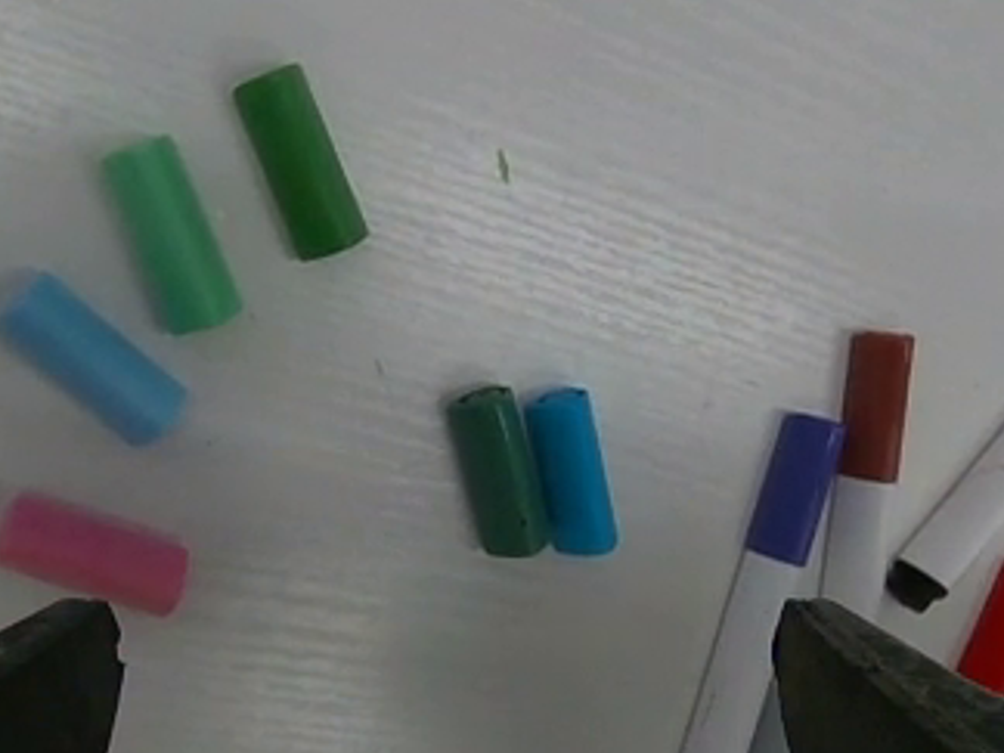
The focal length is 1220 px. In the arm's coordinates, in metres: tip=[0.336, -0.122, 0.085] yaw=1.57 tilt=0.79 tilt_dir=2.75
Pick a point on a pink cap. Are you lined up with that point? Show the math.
Pink cap: pixel (94, 553)
Going straight down, the gripper lands at: (314, 517)
Error right in the image ≈ -0.038 m
Error up in the image ≈ -0.002 m
Image right, in the arm's axes = (cos(yaw), sin(yaw)) = (cos(1.57), sin(1.57)) = (0.001, 1.000)
Image up, in the arm's axes = (-sin(yaw), cos(yaw)) = (-1.000, 0.001)
Move = error right * image right + error up * image up = -0.038 * (0.001, 1.000) + (-0.002) * (-1.000, 0.001) = (0.002, -0.038) m
Goal = tip + move = (0.336, -0.122) + (0.002, -0.038) = (0.338, -0.160) m
Length of the move = sqrt(0.002^2 + (-0.038)^2) = 0.038 m
Lined up (within 0.02 m)? 0.038 >= 0.02, so no
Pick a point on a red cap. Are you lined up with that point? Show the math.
Red cap: pixel (878, 351)
Going straight down, the gripper lands at: (314, 517)
Error right in the image ≈ 0.115 m
Error up in the image ≈ 0.027 m
Image right, in the arm's axes = (cos(yaw), sin(yaw)) = (cos(1.57), sin(1.57)) = (0.001, 1.000)
Image up, in the arm's axes = (-sin(yaw), cos(yaw)) = (-1.000, 0.001)
Move = error right * image right + error up * image up = 0.115 * (0.001, 1.000) + 0.027 * (-1.000, 0.001) = (-0.027, 0.115) m
Goal = tip + move = (0.336, -0.122) + (-0.027, 0.115) = (0.309, -0.007) m
Length of the move = sqrt((-0.027)^2 + 0.115^2) = 0.118 m
Lined up (within 0.02 m)? 0.118 >= 0.02, so no
